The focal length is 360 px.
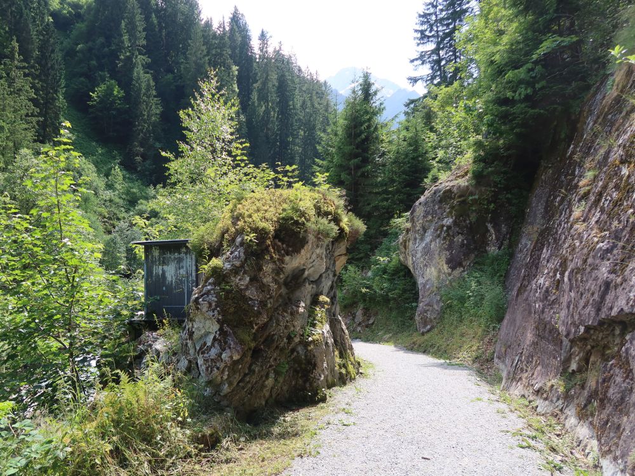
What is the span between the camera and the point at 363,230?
30.3 ft

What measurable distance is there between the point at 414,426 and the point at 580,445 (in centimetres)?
189

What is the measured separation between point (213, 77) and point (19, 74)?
3354 cm

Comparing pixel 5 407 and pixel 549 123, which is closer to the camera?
pixel 5 407

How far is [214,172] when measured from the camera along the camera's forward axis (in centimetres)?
1092

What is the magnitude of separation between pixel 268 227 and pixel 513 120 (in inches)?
284

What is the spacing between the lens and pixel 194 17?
220 feet

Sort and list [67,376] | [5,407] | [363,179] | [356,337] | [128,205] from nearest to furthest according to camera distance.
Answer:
[5,407] → [67,376] → [356,337] → [363,179] → [128,205]

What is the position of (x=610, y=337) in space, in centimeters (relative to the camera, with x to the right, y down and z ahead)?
(340, 116, 417)

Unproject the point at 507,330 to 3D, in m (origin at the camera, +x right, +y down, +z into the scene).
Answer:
(4.16, 2.02, 7.87)

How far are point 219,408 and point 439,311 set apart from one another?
9463 mm

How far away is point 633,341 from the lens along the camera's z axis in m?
3.72

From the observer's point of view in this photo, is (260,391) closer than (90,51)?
Yes

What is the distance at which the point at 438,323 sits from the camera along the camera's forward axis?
12.3 metres

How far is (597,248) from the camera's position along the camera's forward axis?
15.5 ft

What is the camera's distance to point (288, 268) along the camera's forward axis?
6.03 metres

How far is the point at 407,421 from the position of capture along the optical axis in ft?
16.9

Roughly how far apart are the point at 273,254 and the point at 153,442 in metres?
2.86

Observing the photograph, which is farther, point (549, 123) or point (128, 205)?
point (128, 205)

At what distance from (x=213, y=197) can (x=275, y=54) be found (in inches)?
2750

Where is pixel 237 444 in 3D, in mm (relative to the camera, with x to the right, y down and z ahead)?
(-982, 2548, 4434)

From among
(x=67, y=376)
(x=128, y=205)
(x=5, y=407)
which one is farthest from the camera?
(x=128, y=205)

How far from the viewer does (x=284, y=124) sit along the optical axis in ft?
185
